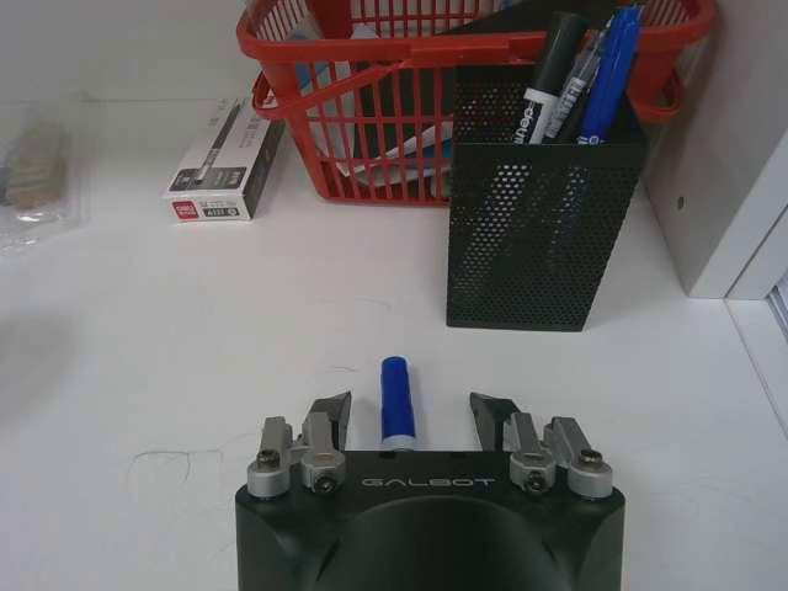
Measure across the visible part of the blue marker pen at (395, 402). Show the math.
Physical span ≈ 1.4 cm
Edges: (380, 404), (411, 401)
Span in the image = sqrt((411 - 380)^2 + (404 - 401)^2) = 31 px
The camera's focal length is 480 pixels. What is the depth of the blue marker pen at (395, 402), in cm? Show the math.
Distance = focal length * physical span / span in the image = 480 * 1.4 / 31 = 21.7 cm
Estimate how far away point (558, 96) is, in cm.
21.2
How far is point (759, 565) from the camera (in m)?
0.178
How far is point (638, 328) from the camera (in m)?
0.253
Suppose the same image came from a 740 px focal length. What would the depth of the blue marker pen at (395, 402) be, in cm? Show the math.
Distance = focal length * physical span / span in the image = 740 * 1.4 / 31 = 33.4 cm
